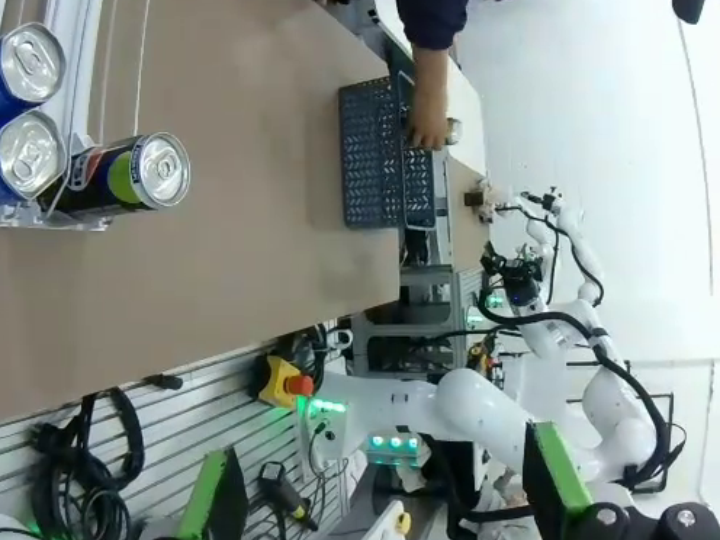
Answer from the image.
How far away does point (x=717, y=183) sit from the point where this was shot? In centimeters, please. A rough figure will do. 377 cm
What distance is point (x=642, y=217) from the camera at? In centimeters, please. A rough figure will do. 408 cm
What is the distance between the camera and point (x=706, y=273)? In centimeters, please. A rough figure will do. 384 cm
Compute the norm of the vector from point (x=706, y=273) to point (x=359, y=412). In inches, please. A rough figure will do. 161 in
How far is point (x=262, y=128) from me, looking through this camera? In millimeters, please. 745 mm
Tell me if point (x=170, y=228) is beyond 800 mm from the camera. no
